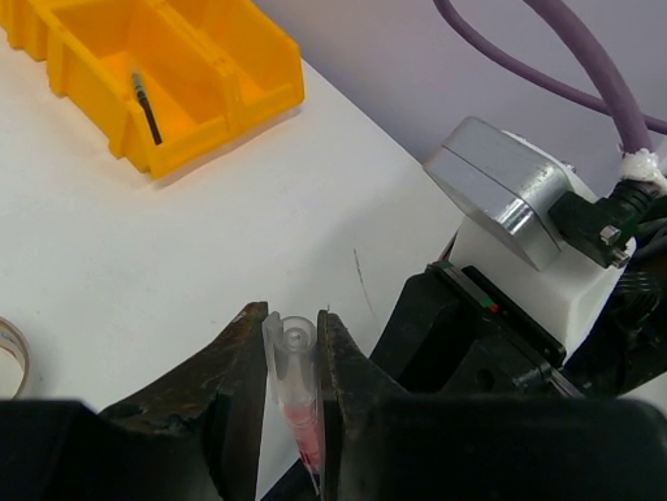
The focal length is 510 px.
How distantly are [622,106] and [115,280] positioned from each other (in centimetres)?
39.3

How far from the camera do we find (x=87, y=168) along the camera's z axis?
47.2cm

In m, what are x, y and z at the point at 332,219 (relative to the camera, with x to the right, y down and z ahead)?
(-0.002, -0.035, 0.587)

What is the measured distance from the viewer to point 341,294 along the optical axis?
1.756 feet

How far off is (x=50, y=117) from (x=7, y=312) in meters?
0.21

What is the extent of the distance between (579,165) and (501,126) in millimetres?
109

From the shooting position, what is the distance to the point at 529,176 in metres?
0.15

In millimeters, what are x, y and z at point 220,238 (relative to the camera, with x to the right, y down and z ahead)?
(-112, -11, 501)

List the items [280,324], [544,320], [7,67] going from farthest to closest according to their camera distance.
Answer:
1. [7,67]
2. [544,320]
3. [280,324]

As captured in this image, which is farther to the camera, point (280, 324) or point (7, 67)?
point (7, 67)

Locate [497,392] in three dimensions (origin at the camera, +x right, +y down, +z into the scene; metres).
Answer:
(0.055, 0.047, 0.171)

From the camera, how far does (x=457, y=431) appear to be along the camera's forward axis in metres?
0.03

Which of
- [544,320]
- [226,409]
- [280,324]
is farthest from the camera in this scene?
[544,320]

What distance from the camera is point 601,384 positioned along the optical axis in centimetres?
21.5

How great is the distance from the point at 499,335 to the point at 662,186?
0.216 feet

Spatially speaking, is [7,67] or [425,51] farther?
[425,51]

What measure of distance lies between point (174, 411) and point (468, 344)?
138mm

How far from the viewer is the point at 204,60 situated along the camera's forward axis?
1.685 ft

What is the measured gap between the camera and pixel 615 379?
22.0 cm

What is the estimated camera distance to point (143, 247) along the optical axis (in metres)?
0.46

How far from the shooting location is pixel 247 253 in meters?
0.51

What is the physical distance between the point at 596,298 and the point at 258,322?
0.11 meters

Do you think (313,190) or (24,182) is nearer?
(24,182)
